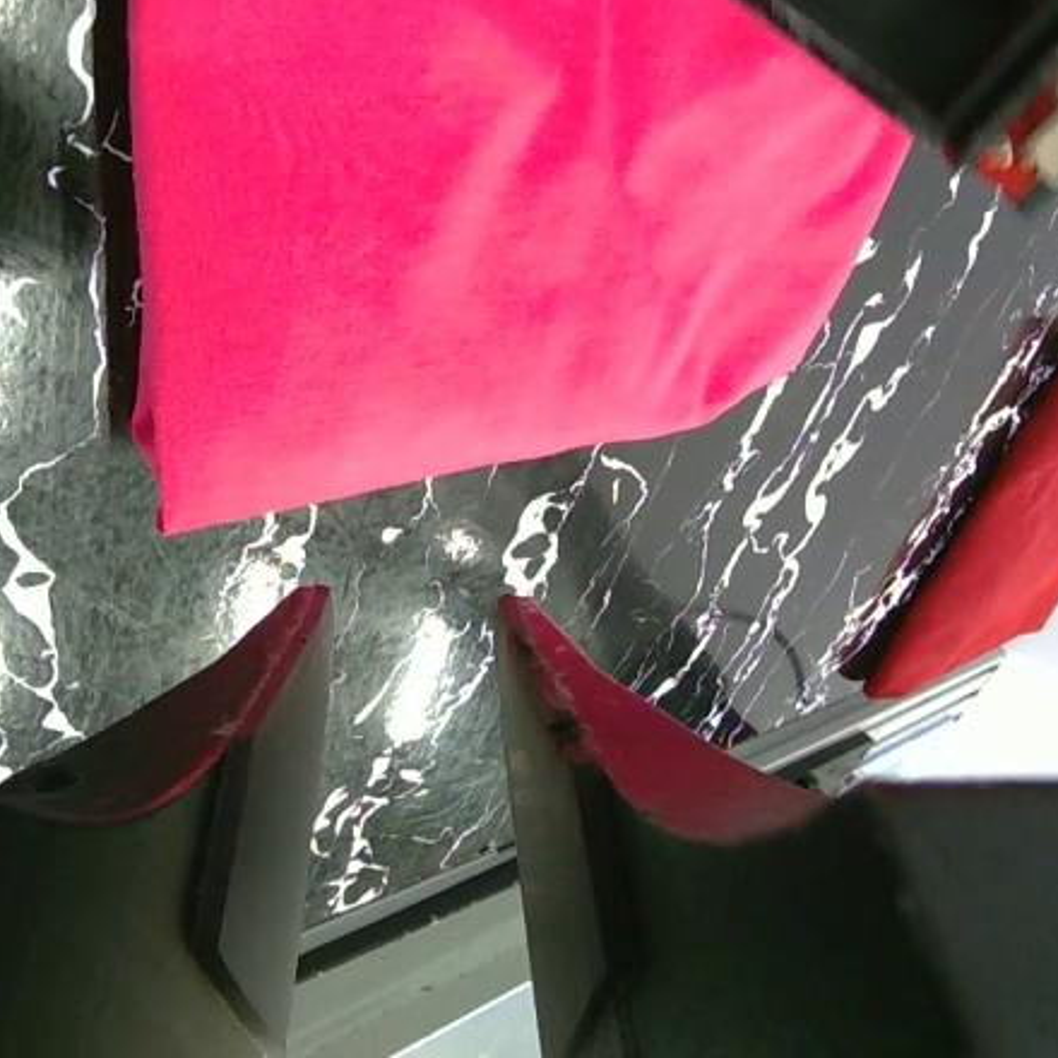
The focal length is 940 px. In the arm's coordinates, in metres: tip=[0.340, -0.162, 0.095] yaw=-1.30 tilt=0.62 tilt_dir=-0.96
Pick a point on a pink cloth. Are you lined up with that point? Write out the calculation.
Pink cloth: pixel (494, 193)
Where the gripper would land if it went straight down: (228, 408)
Offset right in the image ≈ 0.065 m
Offset up in the image ≈ 0.033 m
Image right, in the arm's axes = (cos(yaw), sin(yaw)) = (cos(-1.30), sin(-1.30)) = (0.267, -0.964)
Image up, in the arm's axes = (-sin(yaw), cos(yaw)) = (0.964, 0.267)
Move = offset right · image right + offset up · image up = 0.065 · (0.267, -0.964) + 0.033 · (0.964, 0.267) = (0.049, -0.054) m
Target = tip + move = (0.340, -0.162) + (0.049, -0.054) = (0.389, -0.216) m
Length of the move = √(0.049² + (-0.054)²) = 0.073 m
Lined up (within 0.02 m)? 0.073 ≥ 0.02, so no
